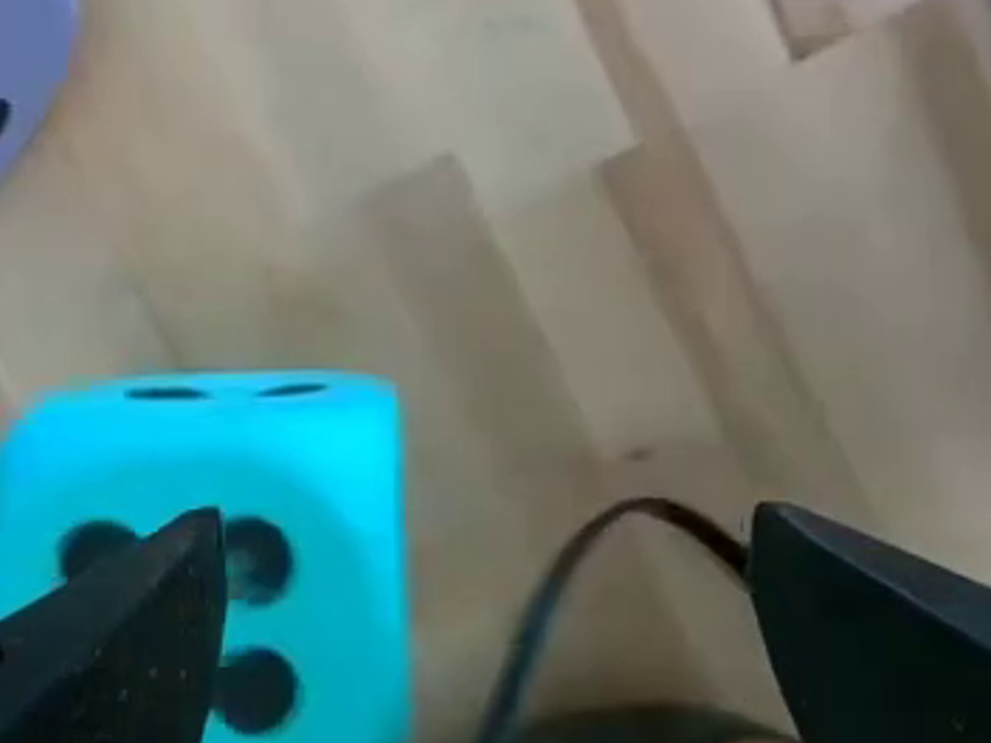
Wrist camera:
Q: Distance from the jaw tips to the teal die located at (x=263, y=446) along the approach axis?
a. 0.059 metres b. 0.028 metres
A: a
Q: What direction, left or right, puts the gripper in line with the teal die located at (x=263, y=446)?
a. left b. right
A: a
